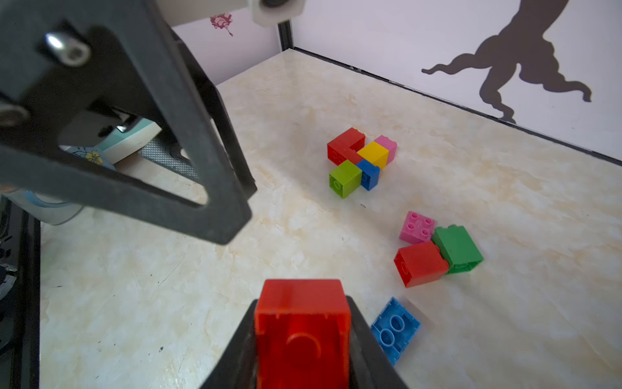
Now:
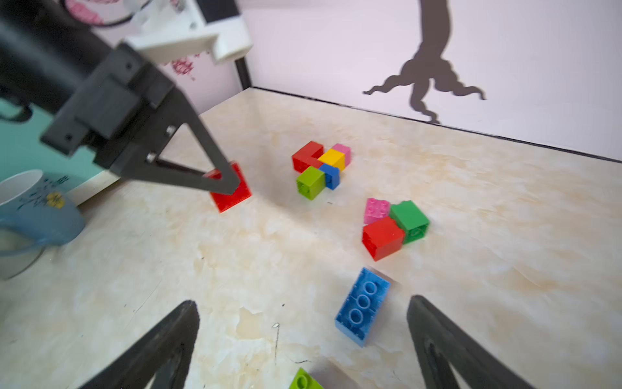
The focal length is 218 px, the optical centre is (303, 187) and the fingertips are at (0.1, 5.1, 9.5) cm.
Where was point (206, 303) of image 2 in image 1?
[224, 292]
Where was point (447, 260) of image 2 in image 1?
[495, 307]
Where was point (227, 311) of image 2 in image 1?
[243, 305]
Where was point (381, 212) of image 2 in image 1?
[423, 233]
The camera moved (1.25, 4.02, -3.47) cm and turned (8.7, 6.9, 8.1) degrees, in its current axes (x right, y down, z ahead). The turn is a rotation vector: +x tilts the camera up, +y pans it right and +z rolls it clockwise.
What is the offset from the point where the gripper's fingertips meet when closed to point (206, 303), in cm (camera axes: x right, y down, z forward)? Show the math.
Same point in image 1: (224, 292)
Lens distortion: small
With the camera's turn undone = (224, 292) rotated by (-8.7, -6.9, -8.1) degrees = (204, 358)
Parallax in y = 358 − 303 = 55 px
Pixels from centre = 358 − 187 = 171 px
Depth = (focal length × move down − pixels from centre × move ahead) ÷ parallax = (218 × 4.02 − 171 × (-3.47)) ÷ 55 = (876.36 − (-593.37)) ÷ 55 = 1469.73 ÷ 55 = 26.7 cm
Right of the camera ≈ -11.8 cm
Down from the camera ≈ 13.3 cm
From the fingertips = (right, down, depth) − fingertips = (-11.8, 13.3, 26.7) − (0.1, 5.1, 9.5) = (-11.9, 8.2, 17.2) cm
Between the fingers? no
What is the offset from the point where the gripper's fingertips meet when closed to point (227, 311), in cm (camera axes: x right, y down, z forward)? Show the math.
Same point in image 1: (243, 305)
Lens distortion: small
With the camera's turn undone = (243, 305) rotated by (-8.7, -6.9, -8.1) degrees = (228, 369)
Parallax in y = 369 − 311 = 58 px
Pixels from centre = 369 − 187 = 182 px
Depth = (focal length × move down − pixels from centre × move ahead) ÷ parallax = (218 × 4.02 − 182 × (-3.47)) ÷ 58 = (876.36 − (-631.54)) ÷ 58 = 1507.9 ÷ 58 = 26.0 cm
Right of the camera ≈ -9.0 cm
Down from the camera ≈ 13.8 cm
From the fingertips = (right, down, depth) − fingertips = (-9.0, 13.8, 26.0) − (0.1, 5.1, 9.5) = (-9.1, 8.7, 16.5) cm
Between the fingers? no
